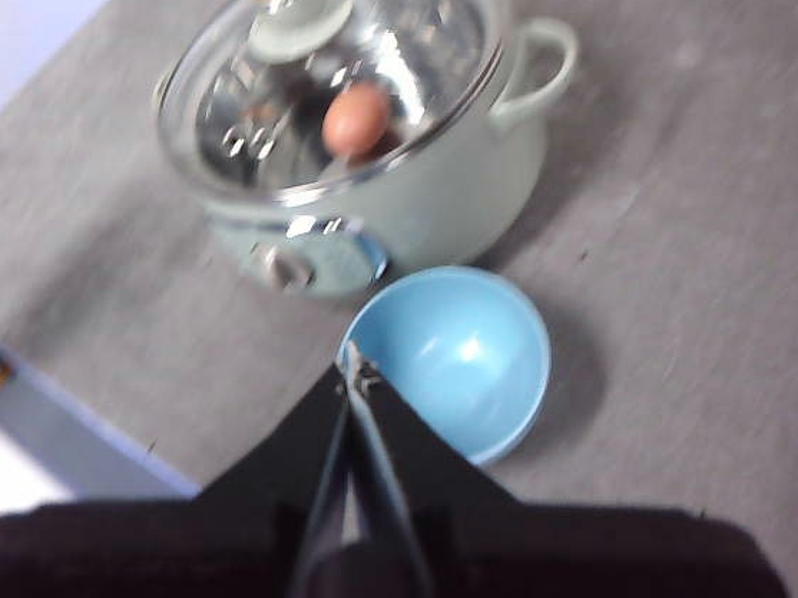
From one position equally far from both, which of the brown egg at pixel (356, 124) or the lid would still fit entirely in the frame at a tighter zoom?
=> the brown egg
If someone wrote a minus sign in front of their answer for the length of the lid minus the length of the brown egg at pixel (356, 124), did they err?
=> yes
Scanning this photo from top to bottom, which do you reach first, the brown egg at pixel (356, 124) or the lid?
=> the lid
